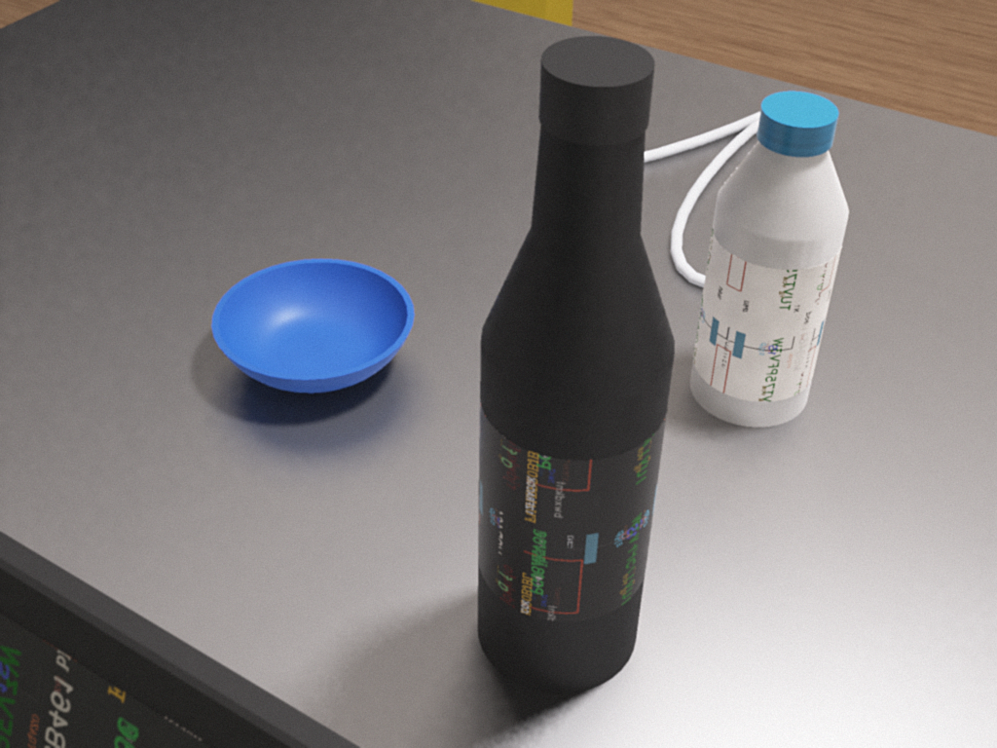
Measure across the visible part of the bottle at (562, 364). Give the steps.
Physical span ≈ 5.8 cm
Edge pixels: (480, 361), (672, 368)
Apparent span = sqrt((672 - 480)^2 + (368 - 361)^2) = 192 px
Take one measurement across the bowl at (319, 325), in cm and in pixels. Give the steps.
Physical span ≈ 9.0 cm
Edge pixels: (212, 325), (412, 325)
Apparent span = 412 - 212 = 200 px
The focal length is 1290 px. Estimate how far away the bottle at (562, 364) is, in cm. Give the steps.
Depth = focal length * physical span / apparent span = 1290 * 5.8 / 192 = 39.0 cm
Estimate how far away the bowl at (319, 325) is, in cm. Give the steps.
Depth = focal length * physical span / apparent span = 1290 * 9.0 / 200 = 58.0 cm
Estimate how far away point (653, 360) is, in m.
0.382
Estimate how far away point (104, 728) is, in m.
0.217
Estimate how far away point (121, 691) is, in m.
0.213
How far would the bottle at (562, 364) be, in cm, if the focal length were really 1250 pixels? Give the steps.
Depth = focal length * physical span / apparent span = 1250 * 5.8 / 192 = 37.8 cm
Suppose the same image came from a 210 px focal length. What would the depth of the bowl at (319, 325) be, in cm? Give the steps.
Depth = focal length * physical span / apparent span = 210 * 9.0 / 200 = 9.4 cm
